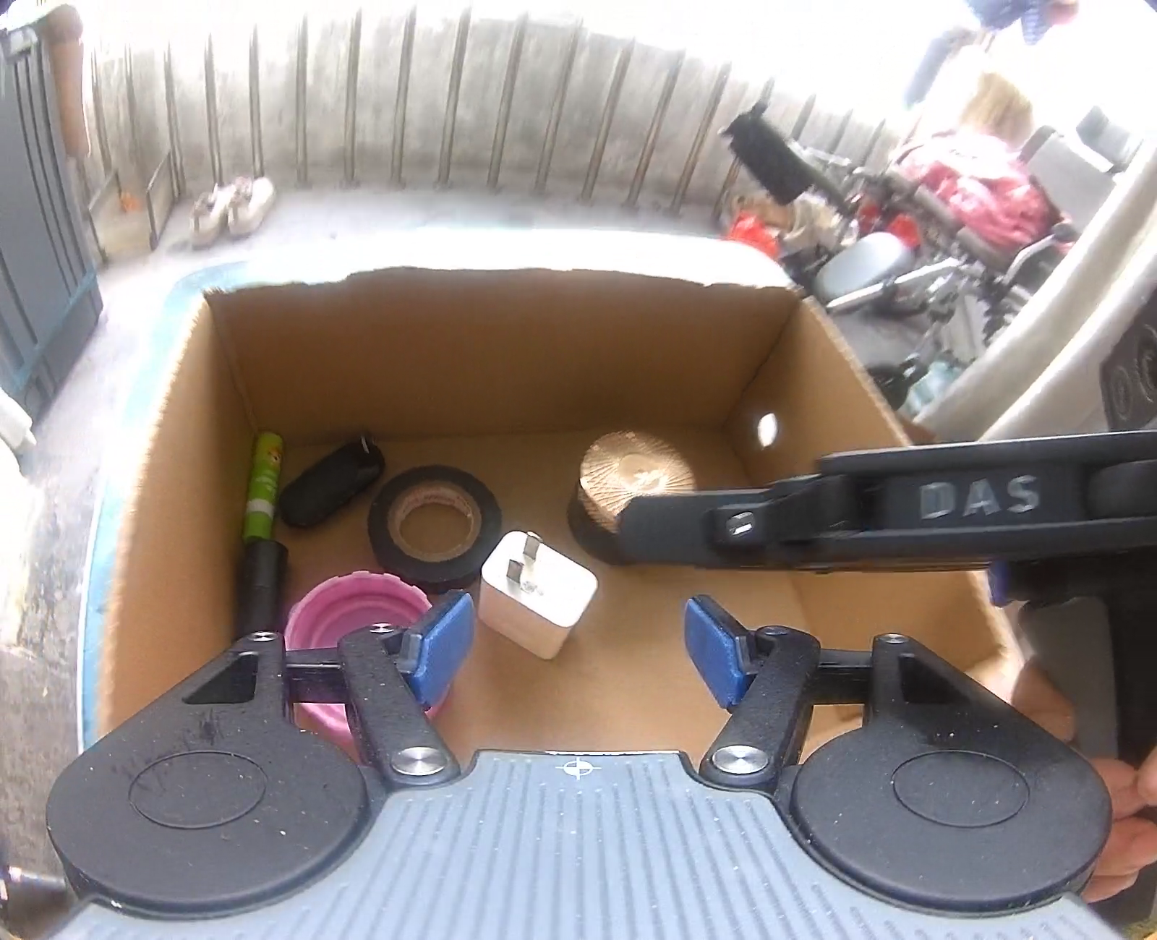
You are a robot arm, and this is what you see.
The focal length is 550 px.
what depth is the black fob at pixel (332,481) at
256 mm
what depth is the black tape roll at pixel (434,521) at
260 mm
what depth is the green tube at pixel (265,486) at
238 mm
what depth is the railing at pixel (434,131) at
1268 mm
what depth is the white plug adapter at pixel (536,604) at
199 mm
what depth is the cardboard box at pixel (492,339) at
260 mm
